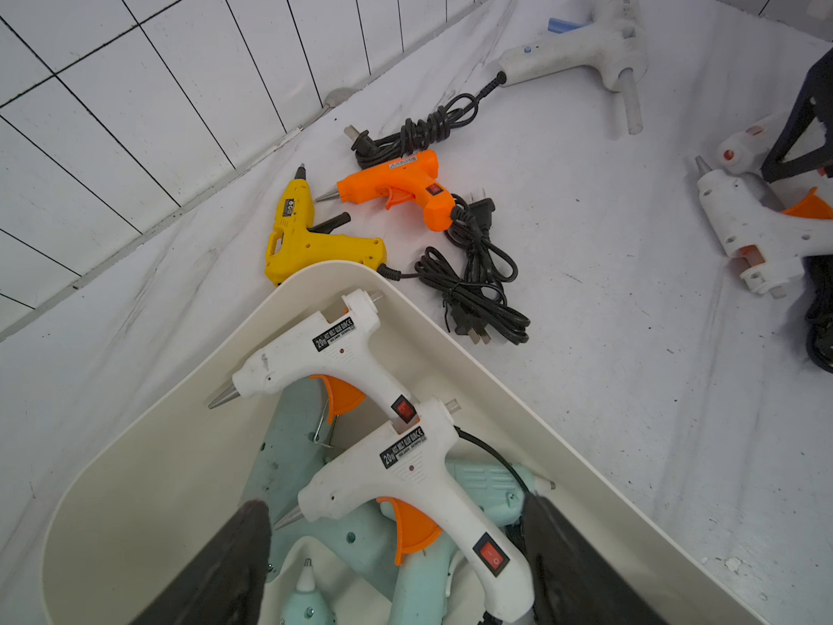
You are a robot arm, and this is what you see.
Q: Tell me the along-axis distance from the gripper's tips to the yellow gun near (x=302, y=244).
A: I'd say 9.5 in.
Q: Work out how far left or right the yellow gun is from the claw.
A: Looks like 2.8 in left.
